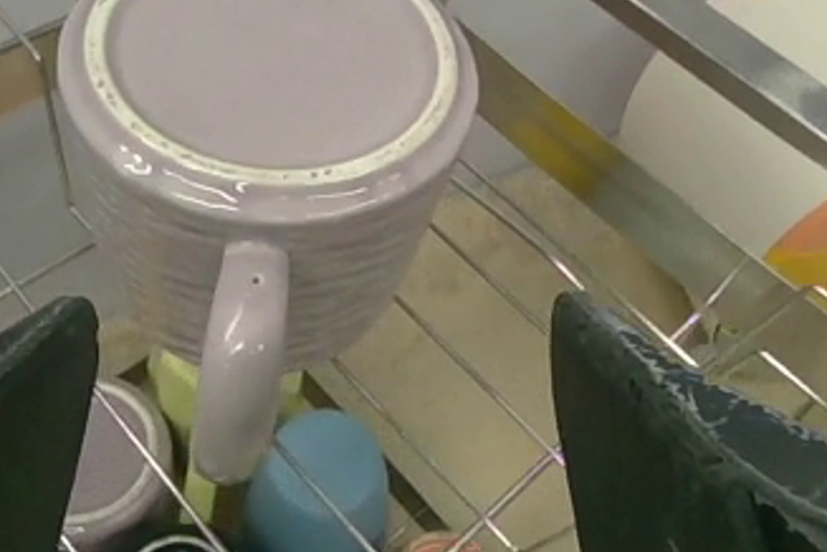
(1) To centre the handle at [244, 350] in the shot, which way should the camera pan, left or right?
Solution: left
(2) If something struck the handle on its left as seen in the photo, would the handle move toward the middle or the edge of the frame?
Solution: the middle
